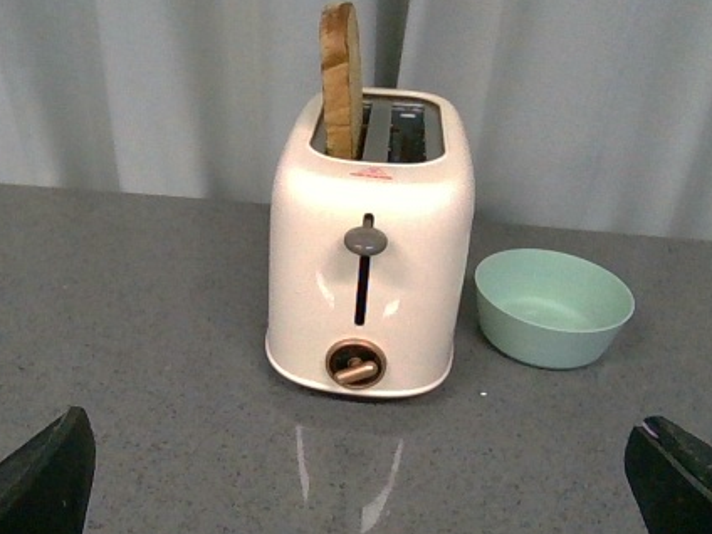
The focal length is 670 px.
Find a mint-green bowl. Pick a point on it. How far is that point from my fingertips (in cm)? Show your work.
Where the fingertips would meet: pixel (353, 436), depth ~ 10.2 cm
Mint-green bowl: pixel (554, 309), depth ~ 56.6 cm
Forward = object depth - fingertip depth = 56.6 - 10.2 = 46.4 cm
Right of the fingertips ~ 21.1 cm
Down from the fingertips ~ -0.9 cm
Total distance = sqrt(forward**2 + right**2 + down**2) = sqrt(46.4**2 + 21.1**2 + (-0.9)**2) = 51.0 cm
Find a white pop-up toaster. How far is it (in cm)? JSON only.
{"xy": [371, 230], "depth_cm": 36.8}
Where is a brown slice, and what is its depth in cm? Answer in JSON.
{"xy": [338, 29], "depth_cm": 41.5}
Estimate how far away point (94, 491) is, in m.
0.394
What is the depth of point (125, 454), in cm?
42.0
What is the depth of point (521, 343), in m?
0.491
